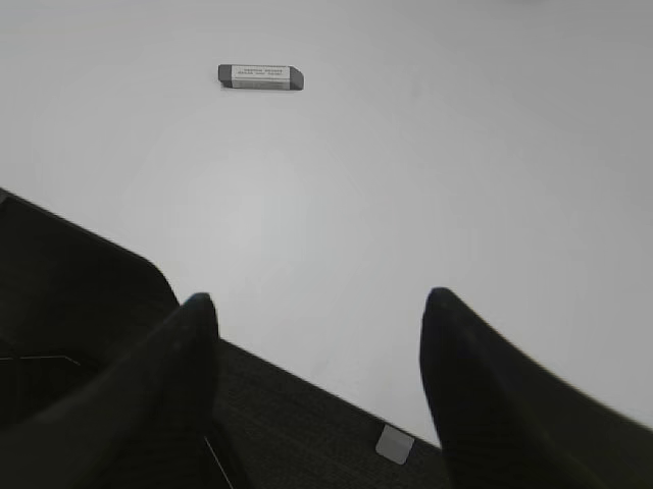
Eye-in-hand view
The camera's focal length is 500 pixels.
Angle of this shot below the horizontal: 69 degrees
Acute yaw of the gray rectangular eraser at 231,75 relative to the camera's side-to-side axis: 0 degrees
